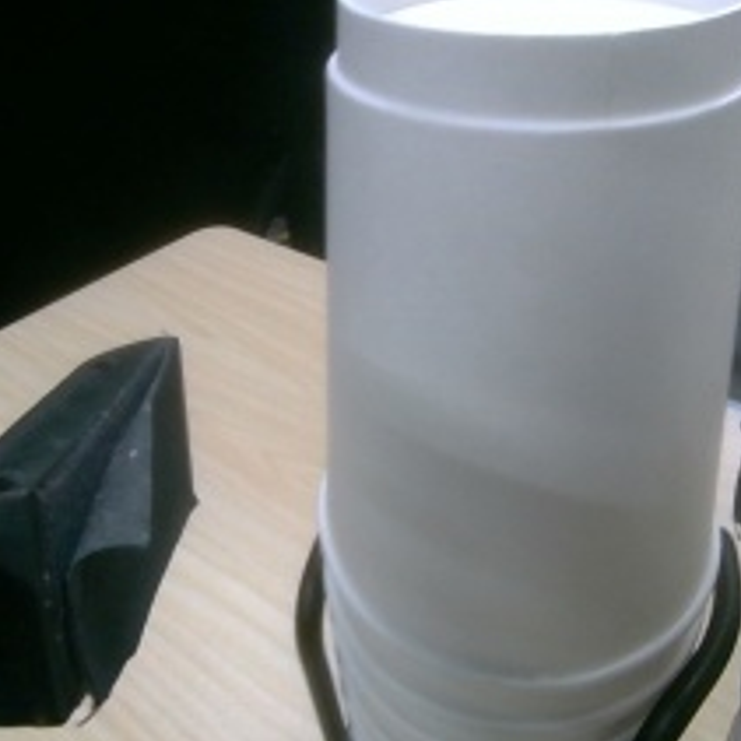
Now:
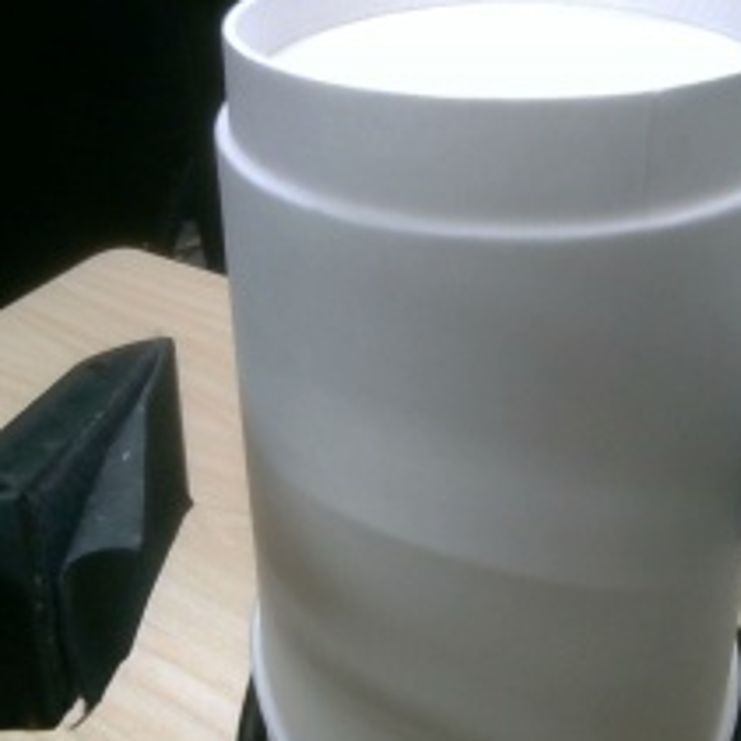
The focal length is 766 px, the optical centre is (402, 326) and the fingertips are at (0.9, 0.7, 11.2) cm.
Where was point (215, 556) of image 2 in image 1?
[284, 497]
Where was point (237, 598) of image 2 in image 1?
[300, 534]
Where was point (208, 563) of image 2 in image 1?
[278, 503]
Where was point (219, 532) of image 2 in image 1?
[288, 477]
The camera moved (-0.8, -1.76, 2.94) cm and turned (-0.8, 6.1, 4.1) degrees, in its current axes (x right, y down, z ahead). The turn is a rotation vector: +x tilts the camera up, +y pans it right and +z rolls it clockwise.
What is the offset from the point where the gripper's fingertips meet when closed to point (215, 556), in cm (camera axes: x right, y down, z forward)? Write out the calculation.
Match in image 1: (284, 497)
Lens distortion: small
With the camera's turn undone = (284, 497) rotated by (0.8, -6.1, -4.1) degrees = (212, 500)
Disparity in y = 500 - 556 = -56 px
Pixels from centre = 500 - 326 = 174 px
Depth = (focal length * move down - pixels from centre * move ahead) / disparity = (766 * (-1.76) - 174 * 2.94) / (-56) = (-1348.16 - 511.56) / (-56) = -1859.72 / (-56) = 33.2 cm
Right of the camera = (x - centre x) * depth / focal length = (215 - 402) * 33.2 / 766 = -8.1 cm
Down from the camera = (y - centre y) * depth / focal length = (556 - 326) * 33.2 / 766 = 10.0 cm
Offset = (right, down, depth) - fingertips = (-8.1, 10.0, 33.2) - (0.9, 0.7, 11.2) = (-9.0, 9.3, 22.0) cm
Between the fingers? no
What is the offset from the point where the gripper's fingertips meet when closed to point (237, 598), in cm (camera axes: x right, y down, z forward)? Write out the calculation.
Match in image 1: (300, 534)
Lens distortion: small
With the camera's turn undone = (300, 534) rotated by (0.8, -6.1, -4.1) degrees = (231, 536)
Disparity in y = 536 - 598 = -62 px
Pixels from centre = 536 - 326 = 210 px
Depth = (focal length * move down - pixels from centre * move ahead) / disparity = (766 * (-1.76) - 210 * 2.94) / (-62) = (-1348.16 - 617.4) / (-62) = -1965.56 / (-62) = 31.7 cm
Right of the camera = (x - centre x) * depth / focal length = (237 - 402) * 31.7 / 766 = -6.8 cm
Down from the camera = (y - centre y) * depth / focal length = (598 - 326) * 31.7 / 766 = 11.3 cm
Offset = (right, down, depth) - fingertips = (-6.8, 11.3, 31.7) - (0.9, 0.7, 11.2) = (-7.7, 10.6, 20.5) cm
Between the fingers? no
